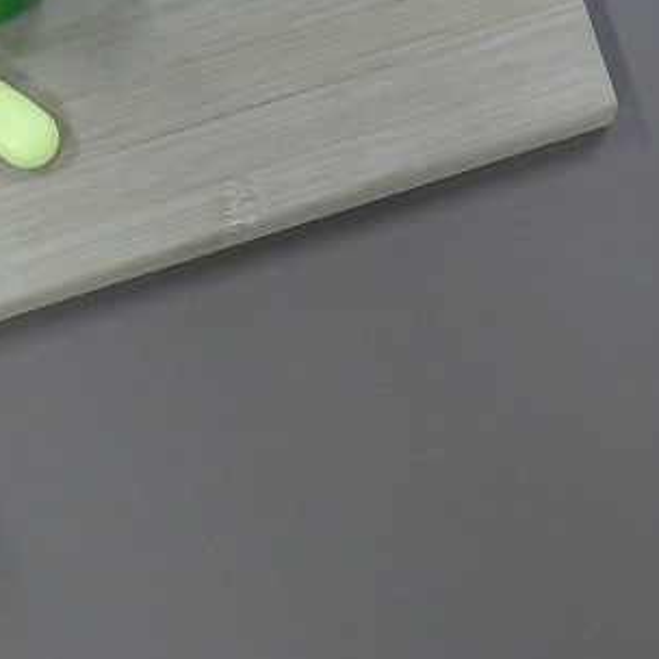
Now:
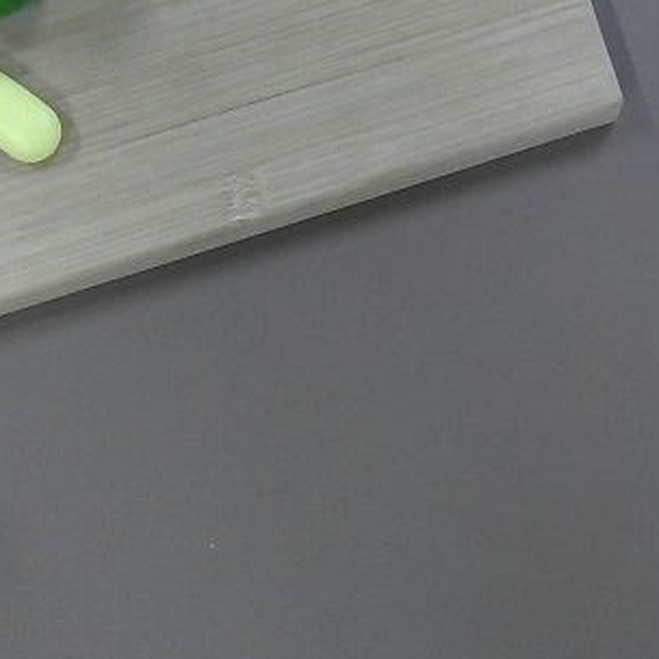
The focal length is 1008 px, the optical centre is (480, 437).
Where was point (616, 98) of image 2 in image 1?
[611, 102]
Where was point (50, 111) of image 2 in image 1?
[48, 117]
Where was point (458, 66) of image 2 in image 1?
[454, 70]
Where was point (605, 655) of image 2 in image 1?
[603, 656]
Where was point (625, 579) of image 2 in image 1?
[622, 580]
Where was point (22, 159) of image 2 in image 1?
[20, 165]
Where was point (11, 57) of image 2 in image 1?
[10, 63]
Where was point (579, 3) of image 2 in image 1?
[574, 7]
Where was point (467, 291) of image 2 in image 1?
[464, 294]
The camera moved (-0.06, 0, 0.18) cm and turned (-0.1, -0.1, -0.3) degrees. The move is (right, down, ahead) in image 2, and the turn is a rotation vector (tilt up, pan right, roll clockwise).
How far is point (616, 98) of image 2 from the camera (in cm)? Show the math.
Same point in image 1: (611, 102)
Lens distortion: small
Corrected for the turn = (611, 102) rotated by (0.1, 0.1, 0.3) degrees = (615, 101)
Disparity in y = 101 − 98 = 3 px, too small to triangulate
Depth by eye ≈ 36.7 cm
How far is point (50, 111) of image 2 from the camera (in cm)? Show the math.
Same point in image 1: (48, 117)
Lens distortion: small
Corrected for the turn = (48, 117) rotated by (0.1, 0.1, 0.3) degrees = (52, 113)
Disparity in x = 52 − 50 = 2 px, too small to triangulate
Depth by eye ≈ 35.1 cm
